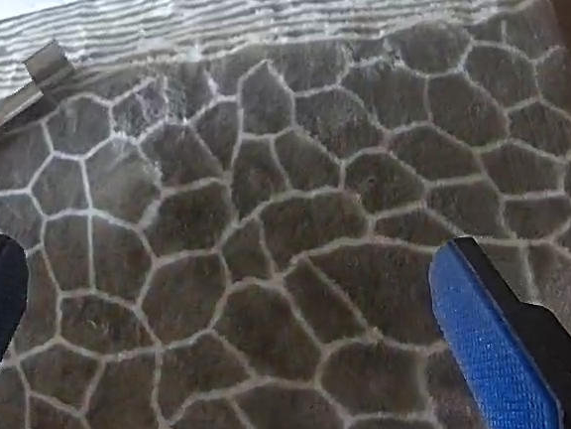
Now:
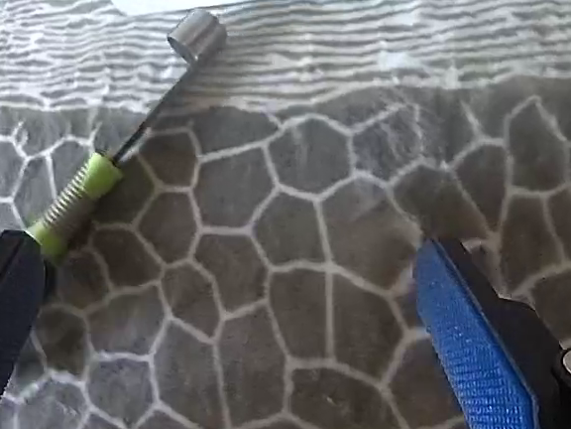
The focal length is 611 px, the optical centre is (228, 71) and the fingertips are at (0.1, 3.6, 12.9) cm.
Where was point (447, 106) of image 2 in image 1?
[191, 75]
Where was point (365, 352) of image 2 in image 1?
[119, 279]
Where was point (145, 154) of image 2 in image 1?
out of view
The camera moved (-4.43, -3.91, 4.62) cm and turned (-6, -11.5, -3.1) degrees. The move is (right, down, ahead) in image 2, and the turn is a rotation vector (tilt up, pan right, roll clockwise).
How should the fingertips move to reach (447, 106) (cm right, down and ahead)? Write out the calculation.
Same point in image 1: (191, 75)
Lens distortion: too large to triangulate
Depth ~ 21.9 cm
Right of the camera ~ 8.2 cm
Down from the camera ~ 1.3 cm
Offset = (right, down, depth) - fingertips = (8.2, 1.3, 21.9) - (0.1, 3.6, 12.9) = (8.1, -2.3, 9.0) cm
If I closed now, would that point be between the fingertips? no
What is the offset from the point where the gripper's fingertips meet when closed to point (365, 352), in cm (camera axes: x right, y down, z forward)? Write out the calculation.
Same point in image 1: (119, 279)
Lens distortion: too large to triangulate
Depth ~ 18.3 cm
Right of the camera ~ 4.5 cm
Down from the camera ~ 9.2 cm
Offset = (right, down, depth) - fingertips = (4.5, 9.2, 18.3) - (0.1, 3.6, 12.9) = (4.4, 5.6, 5.4) cm
If I closed now, would that point be between the fingertips? no
